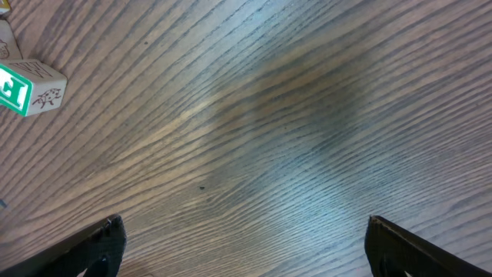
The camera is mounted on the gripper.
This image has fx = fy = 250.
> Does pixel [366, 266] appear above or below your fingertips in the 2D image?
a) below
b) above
a
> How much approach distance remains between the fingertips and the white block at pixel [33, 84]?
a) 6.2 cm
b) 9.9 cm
b
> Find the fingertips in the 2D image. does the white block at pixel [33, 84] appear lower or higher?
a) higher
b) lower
a
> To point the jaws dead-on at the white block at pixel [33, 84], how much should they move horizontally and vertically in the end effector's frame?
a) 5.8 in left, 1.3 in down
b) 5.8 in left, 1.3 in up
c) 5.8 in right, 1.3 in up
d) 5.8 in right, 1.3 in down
b
